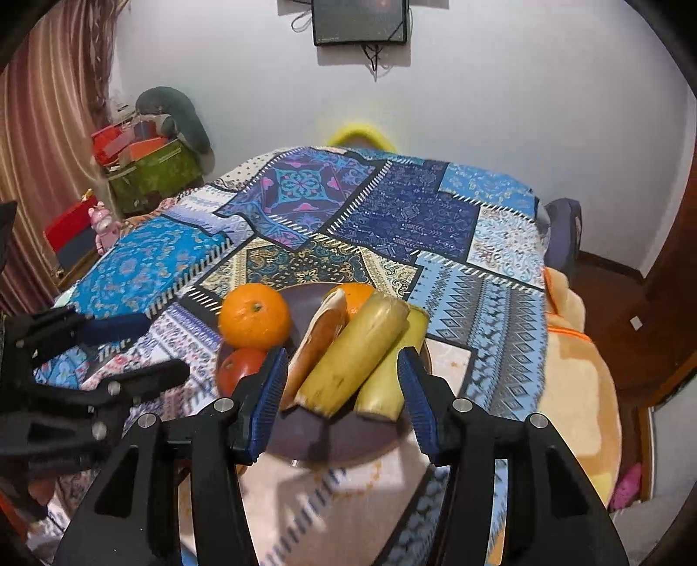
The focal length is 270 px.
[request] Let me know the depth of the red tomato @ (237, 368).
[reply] Roughly 0.186 meters.
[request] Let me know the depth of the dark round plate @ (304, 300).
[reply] Roughly 0.285 meters.
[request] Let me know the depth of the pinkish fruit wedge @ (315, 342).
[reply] Roughly 0.203 meters.
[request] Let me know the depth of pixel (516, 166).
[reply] Roughly 0.990 meters.
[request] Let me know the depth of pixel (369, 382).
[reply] Roughly 0.195 meters.
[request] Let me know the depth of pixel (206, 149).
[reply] Roughly 1.288 meters.
